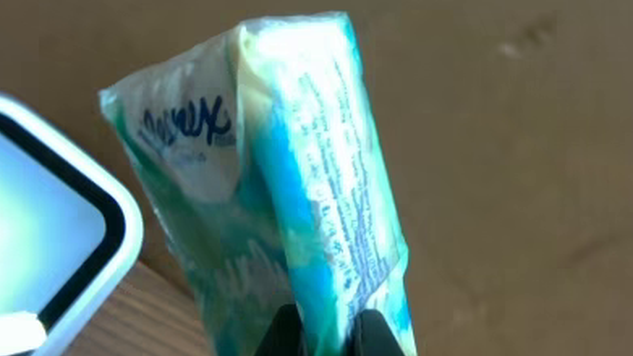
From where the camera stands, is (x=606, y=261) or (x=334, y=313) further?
(x=606, y=261)

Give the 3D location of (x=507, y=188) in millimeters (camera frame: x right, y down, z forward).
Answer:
(81, 4, 219)

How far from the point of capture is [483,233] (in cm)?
23.6

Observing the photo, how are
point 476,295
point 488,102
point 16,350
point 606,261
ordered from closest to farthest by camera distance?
1. point 16,350
2. point 488,102
3. point 606,261
4. point 476,295

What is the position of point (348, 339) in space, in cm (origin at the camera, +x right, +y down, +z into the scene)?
(0.5, 2.5, 8.3)

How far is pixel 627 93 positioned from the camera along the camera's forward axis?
0.593 ft

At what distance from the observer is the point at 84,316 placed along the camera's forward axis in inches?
7.15

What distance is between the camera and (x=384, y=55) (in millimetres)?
198

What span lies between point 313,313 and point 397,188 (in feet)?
0.519

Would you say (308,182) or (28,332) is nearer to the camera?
(308,182)

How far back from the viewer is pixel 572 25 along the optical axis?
0.172 metres

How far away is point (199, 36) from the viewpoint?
21.5 cm

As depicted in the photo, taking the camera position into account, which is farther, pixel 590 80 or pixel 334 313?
pixel 590 80

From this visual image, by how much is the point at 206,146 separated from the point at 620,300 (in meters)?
0.228

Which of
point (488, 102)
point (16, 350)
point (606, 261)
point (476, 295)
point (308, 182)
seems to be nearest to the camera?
point (308, 182)

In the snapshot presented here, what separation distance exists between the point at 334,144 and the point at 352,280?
0.022 m

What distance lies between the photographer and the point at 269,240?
8.6cm

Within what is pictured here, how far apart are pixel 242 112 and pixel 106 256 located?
0.440 feet

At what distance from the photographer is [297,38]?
0.079 m

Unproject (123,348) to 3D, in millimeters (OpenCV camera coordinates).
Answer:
(-92, 82, 263)

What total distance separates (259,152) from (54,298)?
0.134 metres

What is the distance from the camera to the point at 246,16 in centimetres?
20.4

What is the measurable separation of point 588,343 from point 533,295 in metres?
0.042
